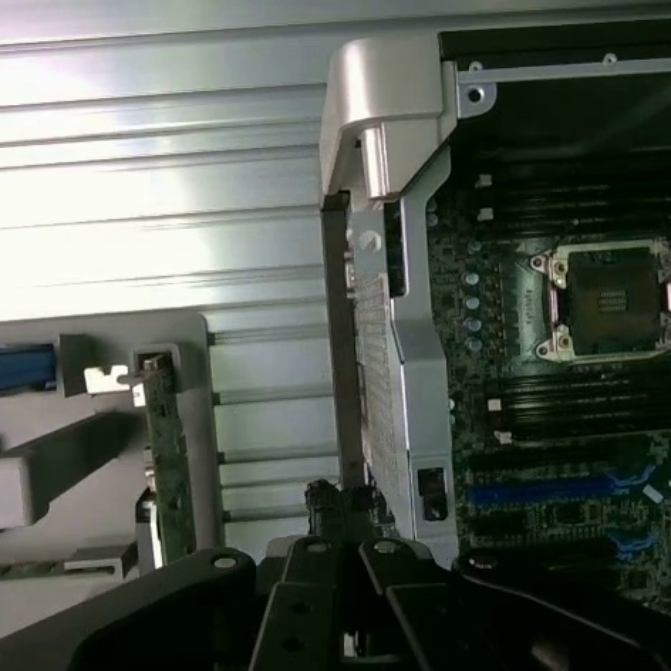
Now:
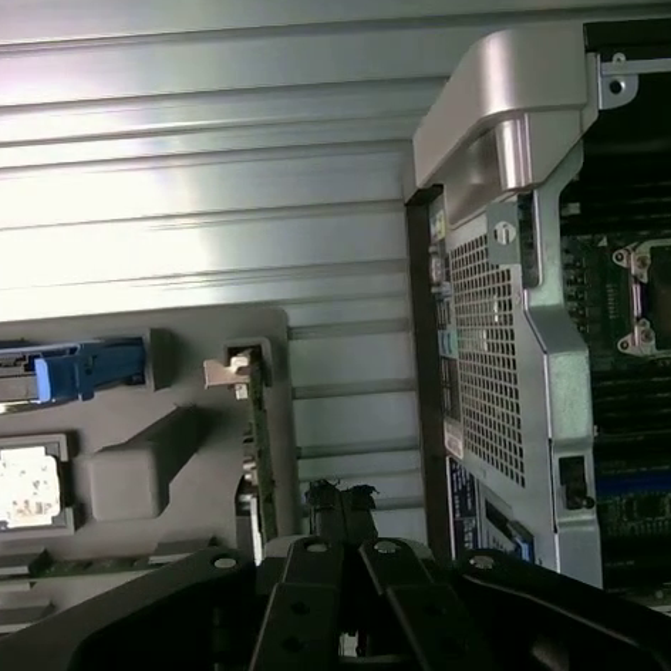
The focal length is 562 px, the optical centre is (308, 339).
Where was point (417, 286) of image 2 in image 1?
[334, 292]
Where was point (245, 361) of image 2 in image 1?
[124, 370]
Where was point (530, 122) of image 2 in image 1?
[388, 131]
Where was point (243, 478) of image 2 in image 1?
[147, 484]
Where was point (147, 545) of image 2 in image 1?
[65, 550]
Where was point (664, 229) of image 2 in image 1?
[584, 234]
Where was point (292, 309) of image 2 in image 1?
[217, 314]
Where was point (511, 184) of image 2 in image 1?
[374, 192]
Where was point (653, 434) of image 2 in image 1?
[572, 440]
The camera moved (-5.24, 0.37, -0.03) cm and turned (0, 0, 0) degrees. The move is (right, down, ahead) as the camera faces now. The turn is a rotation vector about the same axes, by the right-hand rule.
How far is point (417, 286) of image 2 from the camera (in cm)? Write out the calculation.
In image 1: (334, 292)
Lens distortion: small
With the camera's turn undone = (334, 292) rotated by (0, 0, 0) degrees = (334, 292)
Parallax in x = 334 - 417 = -83 px
Pixels from centre = 334 - 308 = 26 px
Depth = (focal length * move right - pixels from centre * move ahead) / parallax = (562 * (-5.24) - 26 * (-0.03)) / (-83) = (-2944.88 - (-0.78)) / (-83) = -2944.1 / (-83) = 35.5 cm
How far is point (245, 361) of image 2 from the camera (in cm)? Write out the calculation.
In image 1: (124, 370)
Lens distortion: small
With the camera's turn undone = (124, 370) rotated by (0, 0, 0) degrees = (124, 370)
Parallax in x = 124 - 245 = -121 px
Pixels from centre = 124 - 308 = -184 px
Depth = (focal length * move right - pixels from centre * move ahead) / parallax = (562 * (-5.24) - (-184) * (-0.03)) / (-121) = (-2944.88 - 5.52) / (-121) = -2950.4 / (-121) = 24.4 cm
